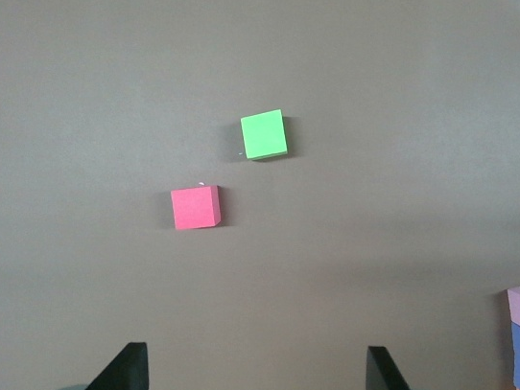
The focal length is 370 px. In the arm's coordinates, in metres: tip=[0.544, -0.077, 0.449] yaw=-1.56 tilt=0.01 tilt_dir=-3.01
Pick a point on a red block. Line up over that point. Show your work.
Red block: pixel (195, 206)
Where the gripper would land: (275, 236)
Offset right in the picture ≈ -0.116 m
Offset up in the picture ≈ 0.055 m
Picture right, in the arm's axes = (cos(yaw), sin(yaw)) = (cos(-1.56), sin(-1.56)) = (0.011, -1.000)
Picture up, in the arm's axes = (-sin(yaw), cos(yaw)) = (1.000, 0.011)
Move = offset right × picture right + offset up × picture up = -0.116 × (0.011, -1.000) + 0.055 × (1.000, 0.011) = (0.054, 0.117) m
Goal = tip + move = (0.544, -0.077) + (0.054, 0.117) = (0.598, 0.040) m
Length of the move = √(0.054² + 0.117²) = 0.129 m
Lined up to begin with (within 0.02 m)? 0.129 ≥ 0.02, so no
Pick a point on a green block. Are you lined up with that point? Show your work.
Green block: pixel (262, 133)
Where the gripper would land: (275, 236)
Offset right in the picture ≈ -0.014 m
Offset up in the picture ≈ 0.159 m
Picture right, in the arm's axes = (cos(yaw), sin(yaw)) = (cos(-1.56), sin(-1.56)) = (0.011, -1.000)
Picture up, in the arm's axes = (-sin(yaw), cos(yaw)) = (1.000, 0.011)
Move = offset right × picture right + offset up × picture up = -0.014 × (0.011, -1.000) + 0.159 × (1.000, 0.011) = (0.159, 0.016) m
Goal = tip + move = (0.544, -0.077) + (0.159, 0.016) = (0.703, -0.061) m
Length of the move = √(0.159² + 0.016²) = 0.160 m
Lined up (within 0.02 m)? 0.160 ≥ 0.02, so no
